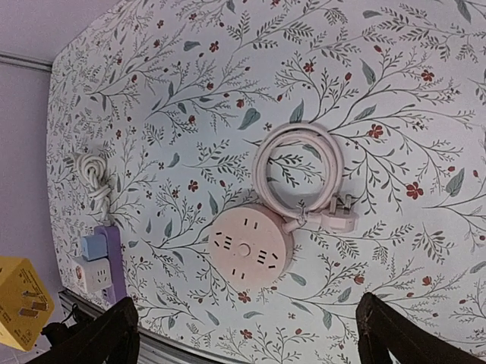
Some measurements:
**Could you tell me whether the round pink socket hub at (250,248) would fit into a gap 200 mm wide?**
yep

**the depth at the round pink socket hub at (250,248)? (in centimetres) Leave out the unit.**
28.8

